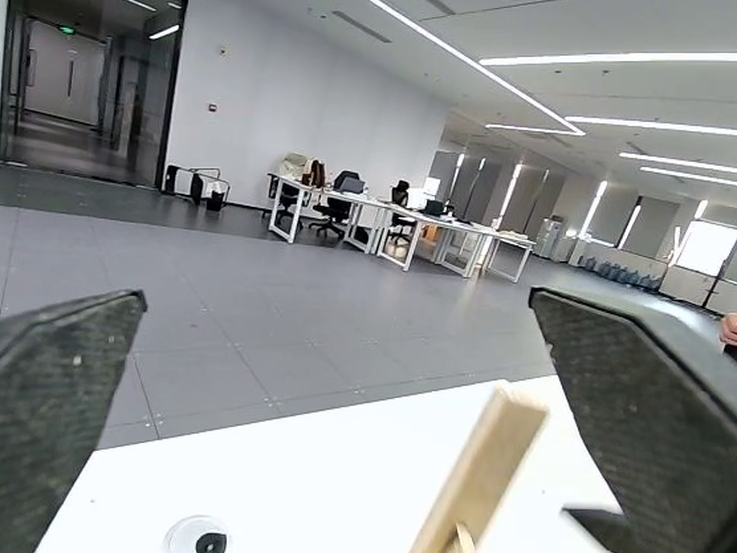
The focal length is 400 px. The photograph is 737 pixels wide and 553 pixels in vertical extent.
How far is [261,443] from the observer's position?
48.4 cm

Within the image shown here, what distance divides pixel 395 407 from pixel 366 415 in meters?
0.07

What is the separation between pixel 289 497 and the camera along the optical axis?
1.388ft

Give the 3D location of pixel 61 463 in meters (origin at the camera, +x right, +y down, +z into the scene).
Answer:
(-0.052, 0.032, 0.067)

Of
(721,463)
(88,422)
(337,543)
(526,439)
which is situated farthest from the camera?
(337,543)

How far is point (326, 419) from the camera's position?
0.57 metres

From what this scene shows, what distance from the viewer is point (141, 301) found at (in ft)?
0.30

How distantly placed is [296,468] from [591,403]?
45.6 centimetres

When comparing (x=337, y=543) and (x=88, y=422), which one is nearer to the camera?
(x=88, y=422)

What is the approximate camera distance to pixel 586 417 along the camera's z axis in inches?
2.98

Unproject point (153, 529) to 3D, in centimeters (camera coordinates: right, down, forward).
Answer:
(-19.0, 22.4, 34.6)

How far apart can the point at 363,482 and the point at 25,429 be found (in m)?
0.48

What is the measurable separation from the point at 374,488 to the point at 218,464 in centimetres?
18.3

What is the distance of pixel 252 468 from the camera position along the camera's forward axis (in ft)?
1.45

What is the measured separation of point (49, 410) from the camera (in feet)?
0.21

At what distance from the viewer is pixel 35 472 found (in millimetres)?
60

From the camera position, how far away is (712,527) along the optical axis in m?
0.05

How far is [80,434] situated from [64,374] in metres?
0.01

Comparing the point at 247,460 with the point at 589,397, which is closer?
the point at 589,397

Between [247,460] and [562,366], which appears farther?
[247,460]

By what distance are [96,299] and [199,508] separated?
388mm

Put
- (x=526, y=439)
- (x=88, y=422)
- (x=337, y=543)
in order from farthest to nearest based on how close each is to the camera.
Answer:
1. (x=337, y=543)
2. (x=526, y=439)
3. (x=88, y=422)

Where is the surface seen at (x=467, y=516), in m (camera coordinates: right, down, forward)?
(0.042, 0.102, 0.169)
